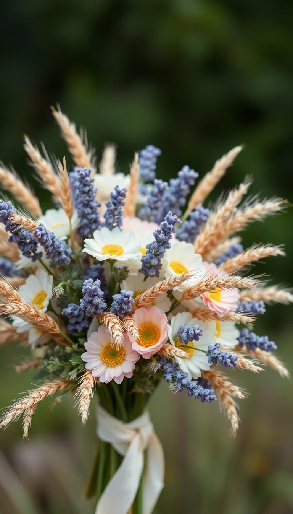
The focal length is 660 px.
The distance between the lens and the wheat stalk at x=219, y=285 is 56 centimeters.
The distance between the lens and the lavender sprig at x=158, y=246 is 57 centimeters.
The estimated depth of the purple lavender flower at x=86, y=202 from the camera is 60 centimeters.
Seen from the camera, the white daisy at x=35, y=297 lies at a depth of 61 centimeters.
The camera is separated from the pink daisy at x=108, y=357 by 58 centimeters.
The spot at x=95, y=352 sits 58 centimeters from the camera.
